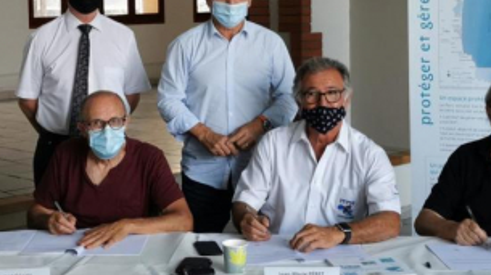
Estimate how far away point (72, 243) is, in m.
2.54
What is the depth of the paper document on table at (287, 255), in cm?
244.3
